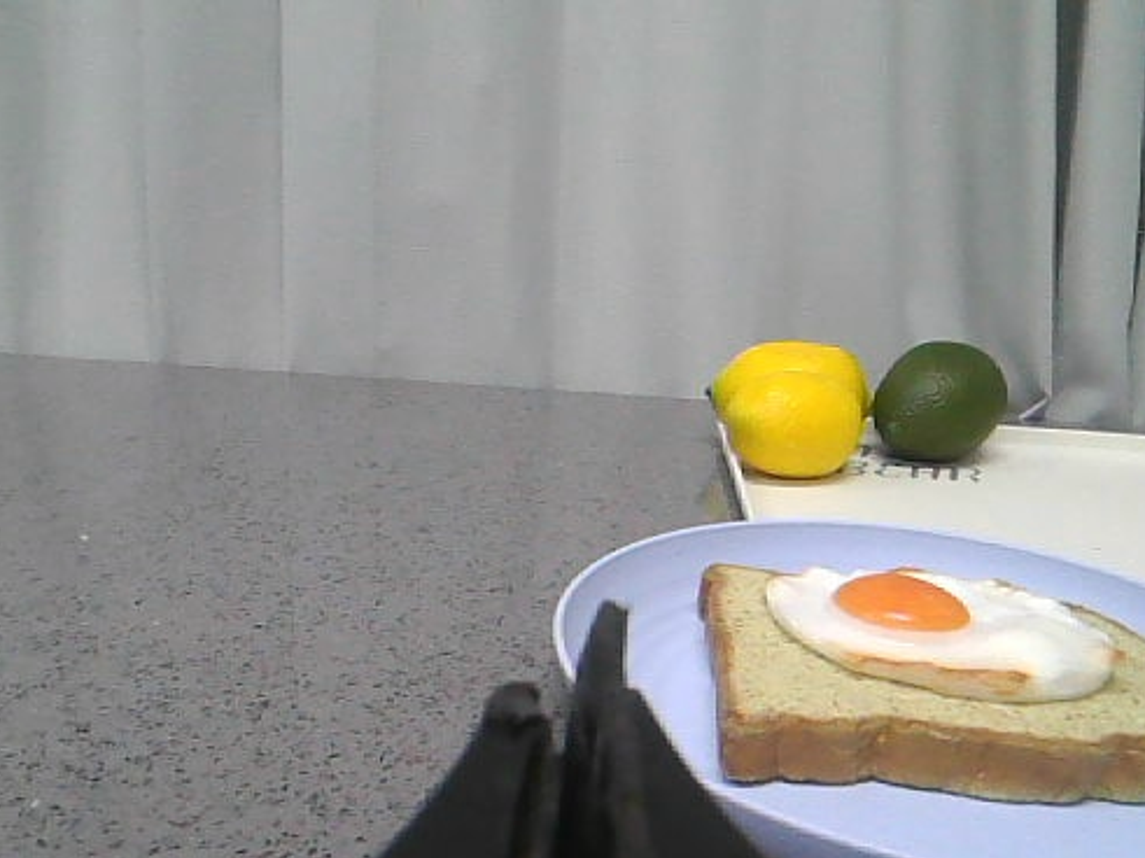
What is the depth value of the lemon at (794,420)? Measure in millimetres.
576 mm

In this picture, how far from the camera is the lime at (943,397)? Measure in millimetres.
620 mm

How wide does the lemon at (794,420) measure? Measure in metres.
0.07 m

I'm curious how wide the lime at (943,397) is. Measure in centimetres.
7 cm

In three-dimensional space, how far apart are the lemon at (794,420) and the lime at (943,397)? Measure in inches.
4 in

